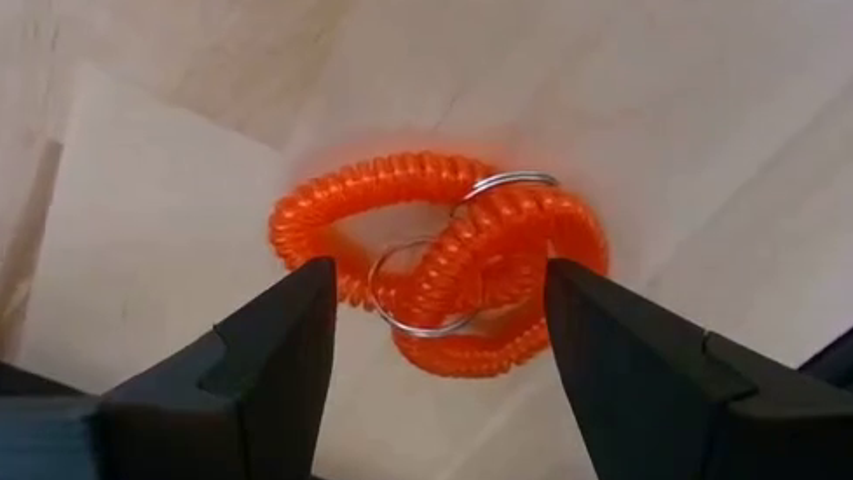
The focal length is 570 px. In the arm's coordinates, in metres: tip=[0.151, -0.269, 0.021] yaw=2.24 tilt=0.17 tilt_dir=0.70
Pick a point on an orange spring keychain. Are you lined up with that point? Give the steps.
Orange spring keychain: pixel (461, 308)
Where the gripper would land: (445, 240)
Offset right in the image ~ 0.004 m
Offset up in the image ~ -0.019 m
Image right, in the arm's axes = (cos(yaw), sin(yaw)) = (cos(2.24), sin(2.24)) = (-0.620, 0.784)
Image up, in the arm's axes = (-sin(yaw), cos(yaw)) = (-0.784, -0.620)
Move = offset right * image right + offset up * image up = 0.004 * (-0.620, 0.784) + (-0.019) * (-0.784, -0.620) = (0.012, 0.015) m
Goal = tip + move = (0.151, -0.269) + (0.012, 0.015) = (0.163, -0.254) m
Distance to move = sqrt(0.012**2 + 0.015**2) = 0.019 m
Lined up (within 0.02 m)? 0.019 < 0.02, so yes
